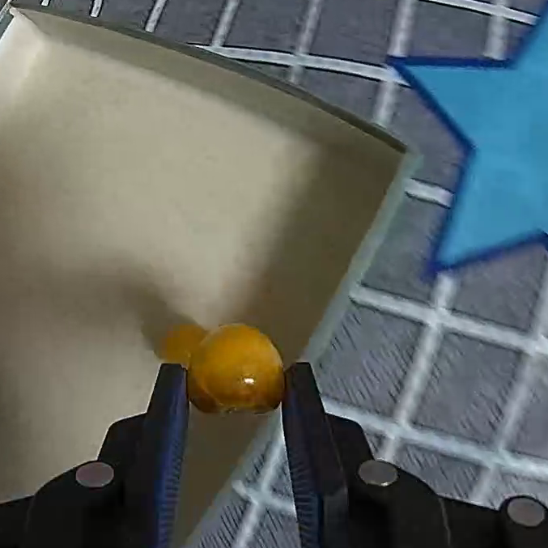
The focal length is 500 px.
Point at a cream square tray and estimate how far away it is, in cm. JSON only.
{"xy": [213, 84], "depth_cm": 19.5}
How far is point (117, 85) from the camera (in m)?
0.225
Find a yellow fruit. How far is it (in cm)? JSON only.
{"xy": [237, 369], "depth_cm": 11.6}
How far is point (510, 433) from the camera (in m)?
0.152
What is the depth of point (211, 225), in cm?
19.8
